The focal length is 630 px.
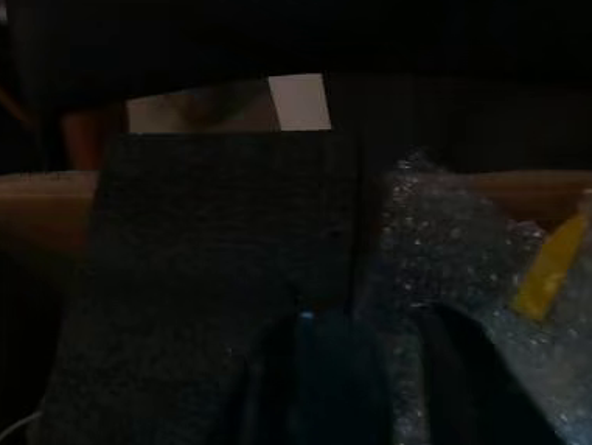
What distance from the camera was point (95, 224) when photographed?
33.4 cm

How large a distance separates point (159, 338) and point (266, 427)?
0.756ft

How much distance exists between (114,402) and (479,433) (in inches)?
9.61

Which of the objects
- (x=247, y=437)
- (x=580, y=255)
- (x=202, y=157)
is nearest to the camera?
(x=247, y=437)

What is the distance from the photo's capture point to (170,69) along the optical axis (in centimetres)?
43.8

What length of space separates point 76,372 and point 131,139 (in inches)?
5.18

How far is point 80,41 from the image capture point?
0.435m

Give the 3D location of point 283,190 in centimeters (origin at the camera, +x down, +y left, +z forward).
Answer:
(-1.6, 0.6, 32.4)

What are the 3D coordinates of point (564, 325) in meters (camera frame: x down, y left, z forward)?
(0.044, -0.115, 0.266)

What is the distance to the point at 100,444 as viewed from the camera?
27.9 centimetres

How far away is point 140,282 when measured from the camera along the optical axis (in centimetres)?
31.2

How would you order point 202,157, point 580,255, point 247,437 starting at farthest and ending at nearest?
point 202,157 > point 580,255 > point 247,437

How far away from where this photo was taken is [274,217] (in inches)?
12.44

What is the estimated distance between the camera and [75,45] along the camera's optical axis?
43.7cm

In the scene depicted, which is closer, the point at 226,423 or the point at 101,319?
the point at 226,423

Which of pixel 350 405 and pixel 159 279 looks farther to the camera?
pixel 159 279

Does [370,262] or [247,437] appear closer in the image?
[247,437]

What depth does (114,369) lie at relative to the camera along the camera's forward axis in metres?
0.293

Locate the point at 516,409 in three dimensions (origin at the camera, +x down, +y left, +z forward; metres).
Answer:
(0.023, -0.028, 0.078)

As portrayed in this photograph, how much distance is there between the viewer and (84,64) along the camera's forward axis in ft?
1.445

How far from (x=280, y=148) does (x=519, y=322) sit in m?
0.149

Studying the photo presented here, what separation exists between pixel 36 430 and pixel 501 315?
216 millimetres

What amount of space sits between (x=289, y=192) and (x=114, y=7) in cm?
19.8
